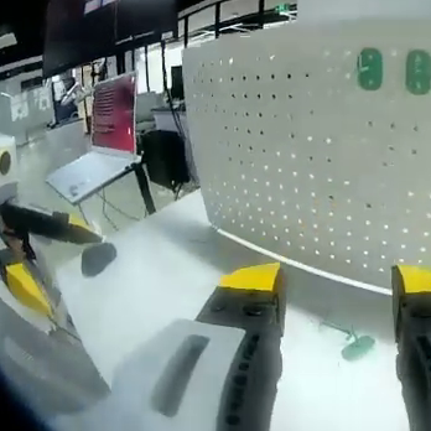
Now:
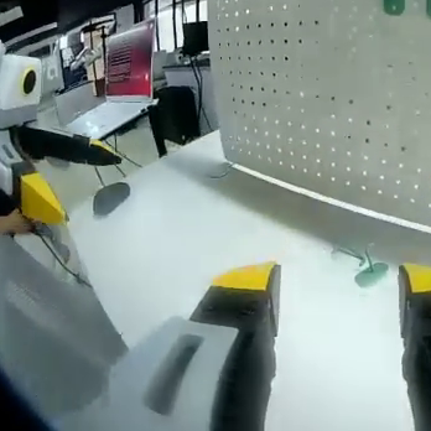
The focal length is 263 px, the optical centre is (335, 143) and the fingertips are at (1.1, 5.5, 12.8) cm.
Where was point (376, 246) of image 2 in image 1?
[361, 319]
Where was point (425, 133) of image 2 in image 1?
[408, 200]
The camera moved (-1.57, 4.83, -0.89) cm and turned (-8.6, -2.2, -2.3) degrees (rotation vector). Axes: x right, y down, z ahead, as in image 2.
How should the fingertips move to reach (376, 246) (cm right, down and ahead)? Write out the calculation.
Match in image 1: (361, 319)
Lens distortion: too large to triangulate
Estimated depth ≈ 34.2 cm
Right of the camera ≈ 5.7 cm
Down from the camera ≈ 14.3 cm
From the fingertips = (right, down, depth) − fingertips = (5.7, 14.3, 34.2) − (1.1, 5.5, 12.8) = (4.6, 8.8, 21.4) cm
Between the fingers? no
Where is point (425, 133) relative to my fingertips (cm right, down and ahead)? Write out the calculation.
Match in image 1: (408, 200)
Lens distortion: too large to triangulate
Estimated depth ≈ 31.0 cm
Right of the camera ≈ 11.1 cm
Down from the camera ≈ -1.2 cm
From the fingertips = (right, down, depth) − fingertips = (11.1, -1.2, 31.0) − (1.1, 5.5, 12.8) = (10.0, -6.7, 18.2) cm
Between the fingers? no
